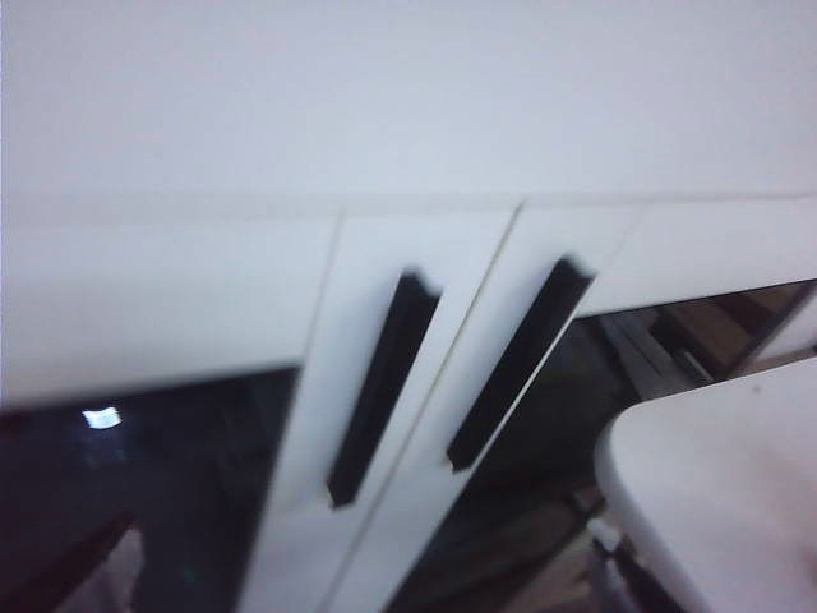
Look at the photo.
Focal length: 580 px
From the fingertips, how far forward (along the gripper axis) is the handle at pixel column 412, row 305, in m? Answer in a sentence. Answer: It's 0.11 meters.
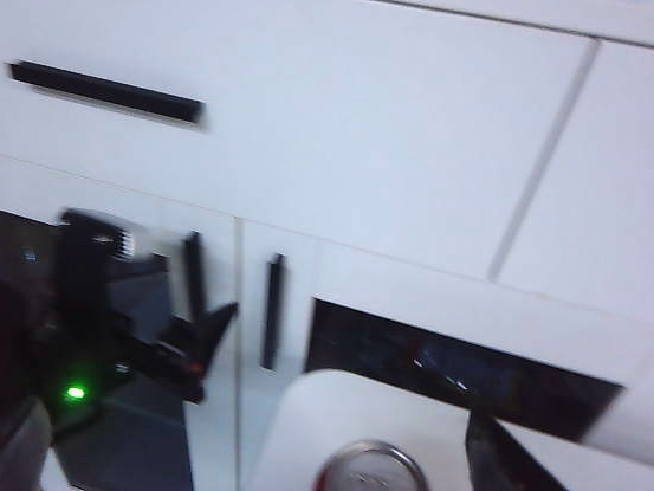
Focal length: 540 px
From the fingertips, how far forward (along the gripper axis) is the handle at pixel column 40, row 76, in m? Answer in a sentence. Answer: It's 0.31 meters.
